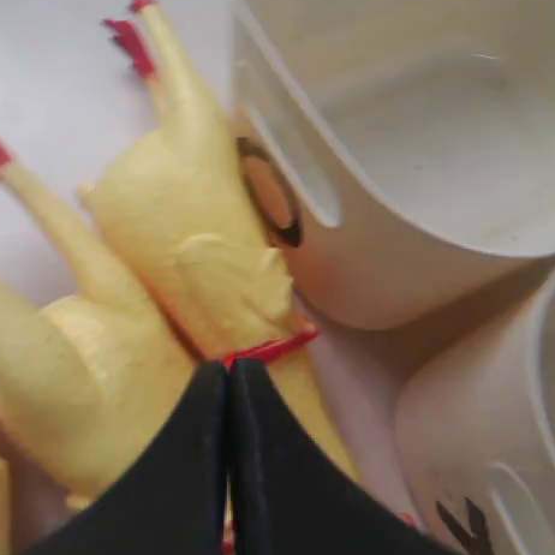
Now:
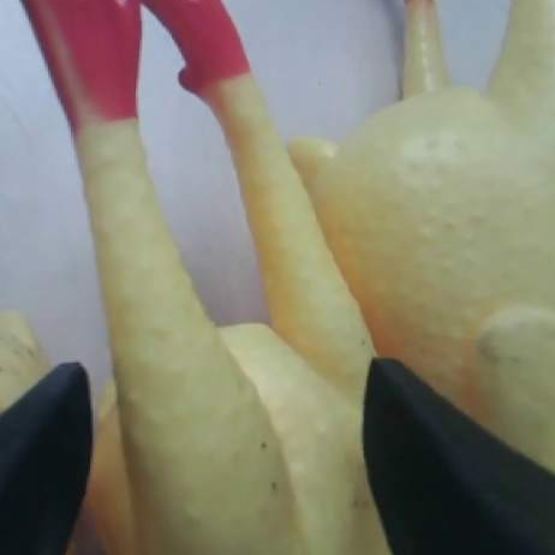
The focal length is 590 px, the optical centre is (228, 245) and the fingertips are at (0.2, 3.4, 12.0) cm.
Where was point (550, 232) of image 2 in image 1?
[198, 192]
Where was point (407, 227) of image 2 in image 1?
[129, 214]
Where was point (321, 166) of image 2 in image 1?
[89, 197]
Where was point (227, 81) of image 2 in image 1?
out of view
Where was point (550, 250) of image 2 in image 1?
[200, 201]
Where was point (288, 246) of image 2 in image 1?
[69, 244]
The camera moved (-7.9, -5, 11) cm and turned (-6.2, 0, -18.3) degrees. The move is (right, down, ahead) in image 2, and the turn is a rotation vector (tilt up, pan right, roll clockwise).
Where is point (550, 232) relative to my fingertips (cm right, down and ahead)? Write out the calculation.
In image 1: (198, 192)
Lens distortion: small
Corrected for the turn = (198, 192) rotated by (6.2, 0, 18.3) degrees = (226, 121)
Parallax in x = 226 − 550 = -324 px
Pixels from centre = 226 − 228 = -2 px
Depth = (focal length × move right − pixels from centre × move ahead) ÷ parallax = (590 × (-7.9) − (-2) × 11) ÷ (-324) = (-4661 − (-22)) ÷ (-324) = -4639 ÷ (-324) = 14.3 cm
Right of the camera = (x − centre x) × depth ÷ focal length = (550 − 228) × 14.3 ÷ 590 = 7.8 cm
Down from the camera = (y − centre y) × depth ÷ focal length = (232 − 245) × 14.3 ÷ 590 = -0.3 cm
Offset = (right, down, depth) − fingertips = (7.8, -0.3, 14.3) − (0.2, 3.4, 12.0) = (7.6, -3.7, 2.3) cm
Is that point where the fingertips would close? no
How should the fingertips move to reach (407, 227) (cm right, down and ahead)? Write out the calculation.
In image 1: (129, 214)
Lens distortion: small
Corrected for the turn = (129, 214) rotated by (6.2, 0, 18.3) degrees = (153, 120)
Parallax in x = 153 − 407 = -254 px
Pixels from centre = 153 − 228 = -75 px
Depth = (focal length × move right − pixels from centre × move ahead) ÷ parallax = (590 × (-7.9) − (-75) × 11) ÷ (-254) = (-4661 − (-825)) ÷ (-254) = -3836 ÷ (-254) = 15.1 cm
Right of the camera = (x − centre x) × depth ÷ focal length = (407 − 228) × 15.1 ÷ 590 = 4.6 cm
Down from the camera = (y − centre y) × depth ÷ focal length = (227 − 245) × 15.1 ÷ 590 = -0.5 cm
Offset = (right, down, depth) − fingertips = (4.6, -0.5, 15.1) − (0.2, 3.4, 12.0) = (4.4, -3.9, 3.1) cm
Is that point where the fingertips would close? no
